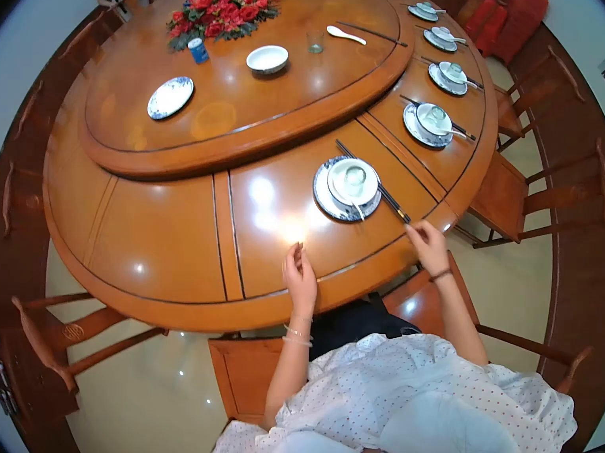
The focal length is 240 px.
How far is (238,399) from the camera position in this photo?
0.778 meters

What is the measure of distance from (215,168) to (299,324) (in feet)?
1.418

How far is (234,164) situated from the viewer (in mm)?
590

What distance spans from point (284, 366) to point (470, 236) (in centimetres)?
137.3

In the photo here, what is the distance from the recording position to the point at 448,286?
0.341 meters

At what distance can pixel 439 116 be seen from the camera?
0.534 meters

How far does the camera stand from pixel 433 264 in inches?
14.29

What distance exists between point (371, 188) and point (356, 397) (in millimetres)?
427

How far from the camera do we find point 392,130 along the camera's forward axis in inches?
24.37

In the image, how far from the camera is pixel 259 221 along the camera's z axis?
2897 mm

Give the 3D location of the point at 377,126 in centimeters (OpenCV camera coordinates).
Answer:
(20.7, -28.3, 61.6)

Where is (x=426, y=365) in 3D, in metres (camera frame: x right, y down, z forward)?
(0.129, 0.144, 0.198)

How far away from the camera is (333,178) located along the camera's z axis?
21.18 inches

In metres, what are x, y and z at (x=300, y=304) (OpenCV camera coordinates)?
(-0.004, 0.142, 0.425)

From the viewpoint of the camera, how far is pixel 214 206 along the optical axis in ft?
1.903
